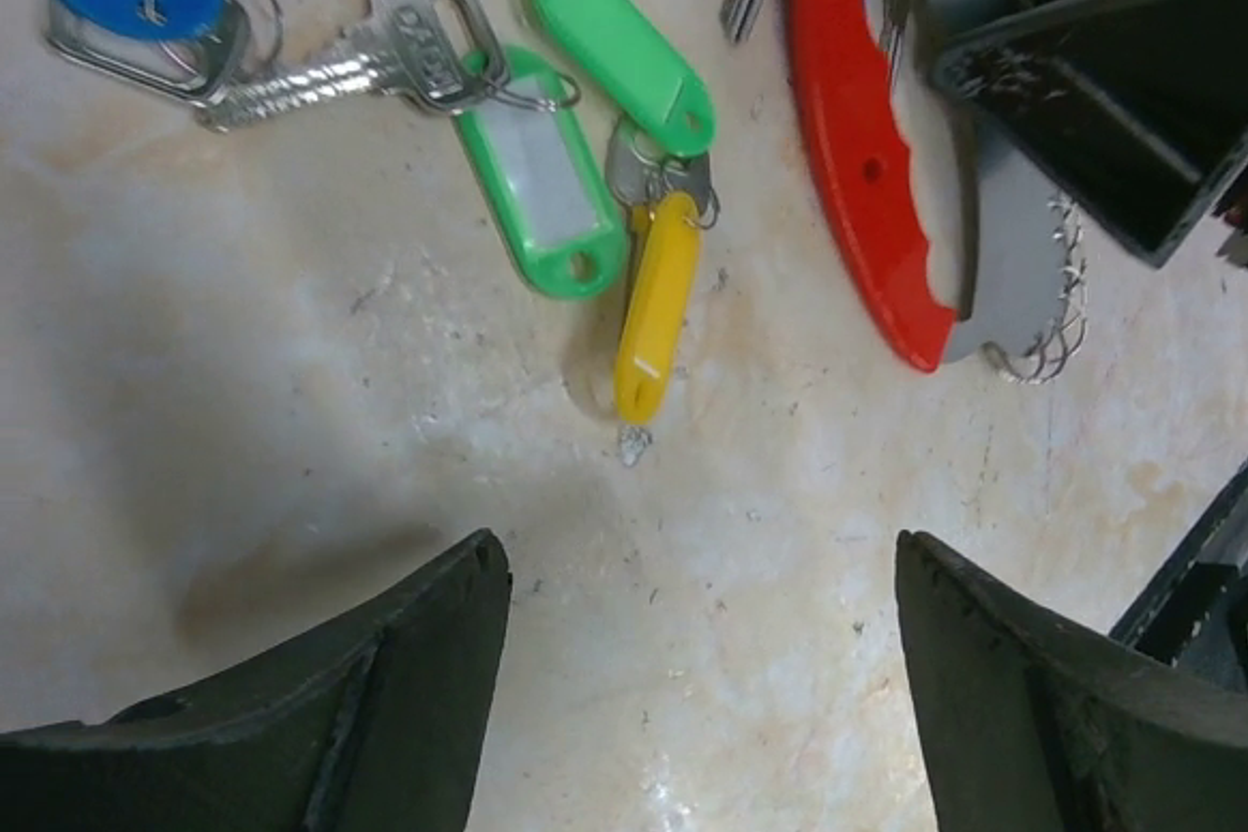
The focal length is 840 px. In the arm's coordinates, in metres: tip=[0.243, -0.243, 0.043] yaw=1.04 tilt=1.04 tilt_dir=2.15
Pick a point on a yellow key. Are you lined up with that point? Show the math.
Yellow key: at (670, 258)
Going straight down, the gripper lands at: (607, 540)
Gap right in the image ≈ 0.006 m
Gap up in the image ≈ 0.058 m
Image right, in the arm's axes = (cos(yaw), sin(yaw)) = (cos(1.04), sin(1.04)) = (0.506, 0.862)
Image up, in the arm's axes = (-sin(yaw), cos(yaw)) = (-0.862, 0.506)
Move = gap right × image right + gap up × image up = 0.006 × (0.506, 0.862) + 0.058 × (-0.862, 0.506) = (-0.047, 0.035) m
Goal = tip + move = (0.243, -0.243) + (-0.047, 0.035) = (0.196, -0.208) m
Distance to move = √((-0.047)² + 0.035²) = 0.059 m
Lined up (within 0.02 m)? 0.059 ≥ 0.02, so no
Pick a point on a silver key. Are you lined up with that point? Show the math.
Silver key: at (393, 54)
Going straight down, the gripper lands at: (607, 540)
Gap right in the image ≈ -0.047 m
Gap up in the image ≈ 0.087 m
Image right, in the arm's axes = (cos(yaw), sin(yaw)) = (cos(1.04), sin(1.04)) = (0.506, 0.862)
Image up, in the arm's axes = (-sin(yaw), cos(yaw)) = (-0.862, 0.506)
Move = gap right × image right + gap up × image up = -0.047 × (0.506, 0.862) + 0.087 × (-0.862, 0.506) = (-0.099, 0.004) m
Goal = tip + move = (0.243, -0.243) + (-0.099, 0.004) = (0.144, -0.239) m
Distance to move = √((-0.099)² + 0.004²) = 0.099 m
Lined up (within 0.02 m)? 0.099 ≥ 0.02, so no
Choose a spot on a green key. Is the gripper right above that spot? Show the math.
Green key: at (584, 11)
Going straight down, the gripper lands at: (607, 540)
Gap right in the image ≈ -0.012 m
Gap up in the image ≈ 0.103 m
Image right, in the arm's axes = (cos(yaw), sin(yaw)) = (cos(1.04), sin(1.04)) = (0.506, 0.862)
Image up, in the arm's axes = (-sin(yaw), cos(yaw)) = (-0.862, 0.506)
Move = gap right × image right + gap up × image up = -0.012 × (0.506, 0.862) + 0.103 × (-0.862, 0.506) = (-0.095, 0.042) m
Goal = tip + move = (0.243, -0.243) + (-0.095, 0.042) = (0.148, -0.201) m
Distance to move = √((-0.095)² + 0.042²) = 0.104 m
Lined up (within 0.02 m)? 0.104 ≥ 0.02, so no
